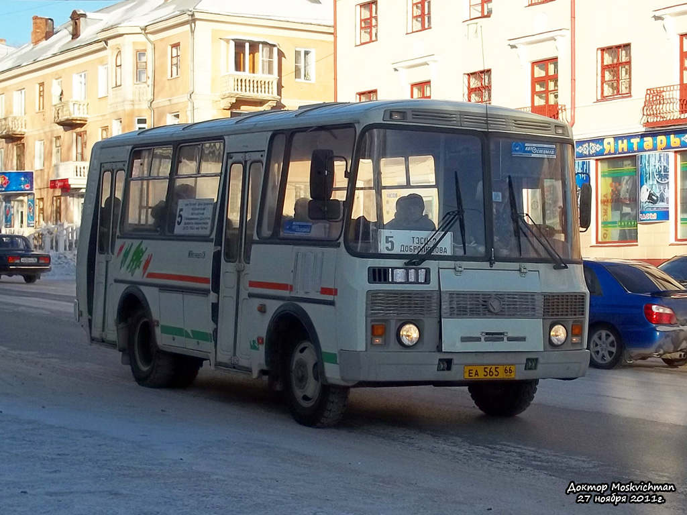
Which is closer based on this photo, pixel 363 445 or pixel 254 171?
pixel 363 445

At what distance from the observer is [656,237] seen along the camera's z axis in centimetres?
3225

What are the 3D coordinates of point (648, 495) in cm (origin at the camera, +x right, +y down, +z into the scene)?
(190, 149, 718)

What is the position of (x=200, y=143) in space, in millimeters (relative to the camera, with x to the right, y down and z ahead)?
(-1452, -1160, 11664)

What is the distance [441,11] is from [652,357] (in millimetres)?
25762

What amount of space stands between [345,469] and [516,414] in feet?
10.3

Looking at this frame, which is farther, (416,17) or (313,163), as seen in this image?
(416,17)

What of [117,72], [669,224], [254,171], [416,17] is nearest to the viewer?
[254,171]

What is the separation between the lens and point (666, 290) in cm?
1482

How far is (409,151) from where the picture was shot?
9336 millimetres

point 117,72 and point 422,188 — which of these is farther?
point 117,72

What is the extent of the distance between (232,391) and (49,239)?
41765 millimetres

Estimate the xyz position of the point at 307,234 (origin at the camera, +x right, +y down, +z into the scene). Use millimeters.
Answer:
(-305, -197, 9789)

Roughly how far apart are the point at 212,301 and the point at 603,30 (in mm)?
24881

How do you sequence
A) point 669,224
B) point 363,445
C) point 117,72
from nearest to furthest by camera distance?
point 363,445 → point 669,224 → point 117,72

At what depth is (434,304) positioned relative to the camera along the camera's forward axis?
9.23 meters

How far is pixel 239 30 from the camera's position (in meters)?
54.1

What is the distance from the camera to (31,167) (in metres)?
68.8

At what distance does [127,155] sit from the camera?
43.1 ft

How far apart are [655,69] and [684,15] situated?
5.31ft

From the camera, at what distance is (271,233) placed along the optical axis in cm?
1030

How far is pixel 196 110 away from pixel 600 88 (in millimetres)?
24009

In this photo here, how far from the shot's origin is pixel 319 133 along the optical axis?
9859 mm
